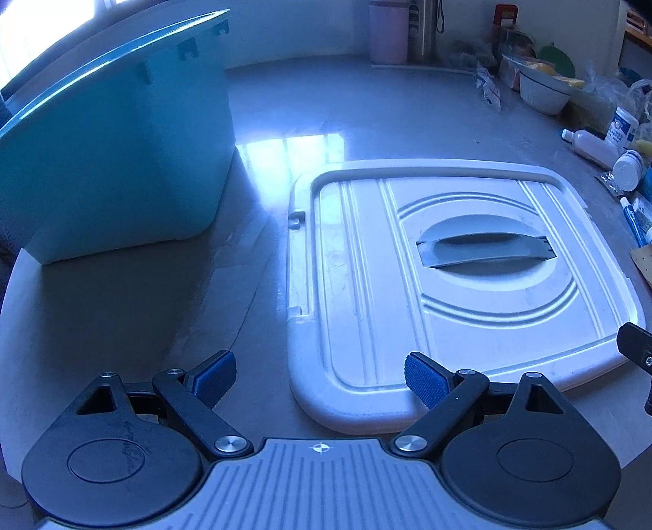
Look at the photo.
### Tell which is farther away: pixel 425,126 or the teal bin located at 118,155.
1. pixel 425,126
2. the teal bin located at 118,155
1

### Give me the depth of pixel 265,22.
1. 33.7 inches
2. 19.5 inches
2

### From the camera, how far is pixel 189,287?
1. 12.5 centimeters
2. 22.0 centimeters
2

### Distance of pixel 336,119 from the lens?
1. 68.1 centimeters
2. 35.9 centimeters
2

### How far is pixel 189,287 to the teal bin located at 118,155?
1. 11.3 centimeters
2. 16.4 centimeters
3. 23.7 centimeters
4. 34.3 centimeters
1

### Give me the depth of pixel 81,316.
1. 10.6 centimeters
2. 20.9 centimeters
2

